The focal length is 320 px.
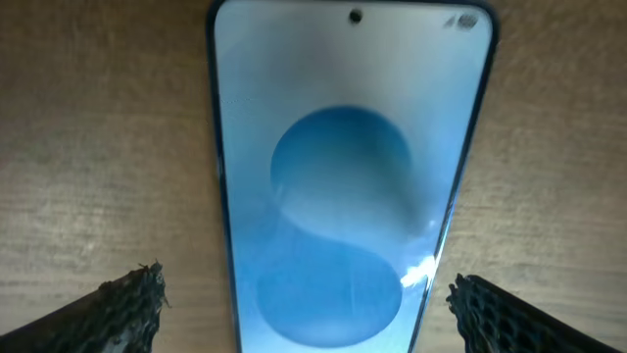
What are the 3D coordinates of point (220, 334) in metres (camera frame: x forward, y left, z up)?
(0.142, 0.042, -0.071)

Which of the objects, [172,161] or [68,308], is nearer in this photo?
[68,308]

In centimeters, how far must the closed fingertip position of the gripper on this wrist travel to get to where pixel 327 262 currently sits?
2.4

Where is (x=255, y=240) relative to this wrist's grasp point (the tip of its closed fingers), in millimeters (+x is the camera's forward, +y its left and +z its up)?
(21, 21, 11)

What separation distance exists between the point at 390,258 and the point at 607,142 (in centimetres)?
8.4

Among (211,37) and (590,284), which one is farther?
(590,284)

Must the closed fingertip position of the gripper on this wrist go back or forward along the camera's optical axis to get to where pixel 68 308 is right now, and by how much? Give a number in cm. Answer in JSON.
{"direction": "back", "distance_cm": 2.9}

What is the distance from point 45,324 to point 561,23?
0.15 meters

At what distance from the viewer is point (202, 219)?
0.12 m

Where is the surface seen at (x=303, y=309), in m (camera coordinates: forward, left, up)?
(0.129, 0.004, -0.054)

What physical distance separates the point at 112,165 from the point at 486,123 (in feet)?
0.41

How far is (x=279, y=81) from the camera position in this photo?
9.4cm

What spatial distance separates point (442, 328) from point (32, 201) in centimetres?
17.2

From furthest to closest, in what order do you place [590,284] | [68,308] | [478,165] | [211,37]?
[590,284]
[478,165]
[211,37]
[68,308]

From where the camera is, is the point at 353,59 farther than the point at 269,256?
No

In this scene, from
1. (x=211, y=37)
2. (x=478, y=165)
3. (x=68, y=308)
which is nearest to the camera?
(x=68, y=308)

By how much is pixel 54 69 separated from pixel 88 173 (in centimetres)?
3.4

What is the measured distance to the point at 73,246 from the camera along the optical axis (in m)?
0.12

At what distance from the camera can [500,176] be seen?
0.11m

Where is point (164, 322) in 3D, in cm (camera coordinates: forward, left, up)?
(13.7, 6.5, -6.3)

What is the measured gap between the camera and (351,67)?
0.09 meters

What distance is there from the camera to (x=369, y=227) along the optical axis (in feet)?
0.37

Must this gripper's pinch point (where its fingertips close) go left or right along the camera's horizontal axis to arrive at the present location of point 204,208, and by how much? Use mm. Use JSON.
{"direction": "left", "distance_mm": 39}

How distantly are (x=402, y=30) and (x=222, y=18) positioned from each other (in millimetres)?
50

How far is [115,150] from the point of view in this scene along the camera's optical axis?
104mm

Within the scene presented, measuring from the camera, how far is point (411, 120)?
0.325ft

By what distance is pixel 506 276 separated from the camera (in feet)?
0.43
